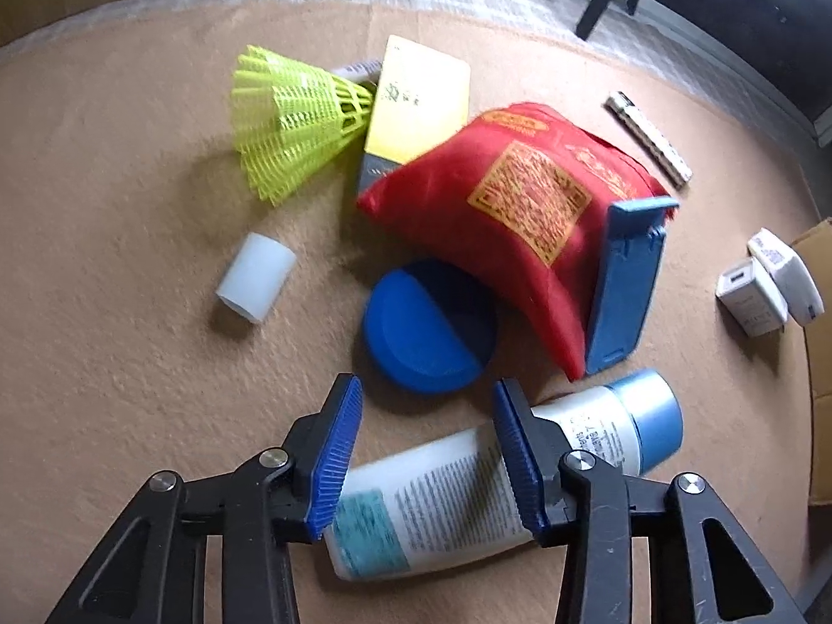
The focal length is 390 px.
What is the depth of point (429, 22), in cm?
22.2
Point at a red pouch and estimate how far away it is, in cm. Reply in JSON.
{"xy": [524, 206], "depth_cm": 12.2}
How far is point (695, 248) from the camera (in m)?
0.204
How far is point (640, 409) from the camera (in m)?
0.123
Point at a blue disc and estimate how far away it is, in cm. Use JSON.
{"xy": [418, 326], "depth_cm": 13.3}
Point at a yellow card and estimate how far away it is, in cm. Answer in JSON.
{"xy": [418, 105], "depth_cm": 15.9}
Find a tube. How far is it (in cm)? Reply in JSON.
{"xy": [457, 489], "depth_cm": 10.2}
